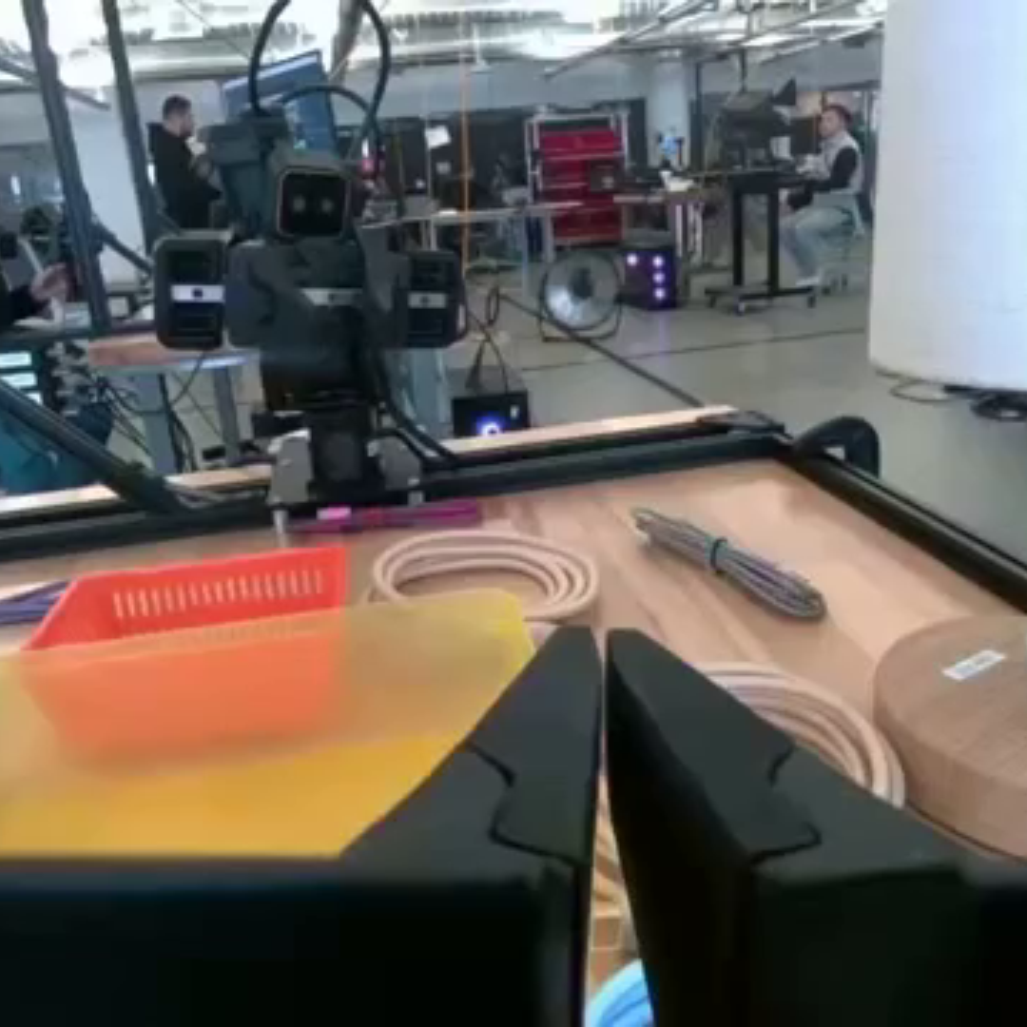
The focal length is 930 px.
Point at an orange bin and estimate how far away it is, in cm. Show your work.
Location: (138, 700)
Opposite edges: (22, 678), (336, 638)
Span in pixels = √((336 - 22)² + (678 - 638)²) = 317 px
True span ≈ 14.1 cm
Distance from the camera = focal length · true span / span in pixels = 930 · 14.1 / 317 = 41.4 cm
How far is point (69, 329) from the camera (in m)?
2.00
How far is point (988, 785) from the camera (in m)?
0.34
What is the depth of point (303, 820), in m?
0.39
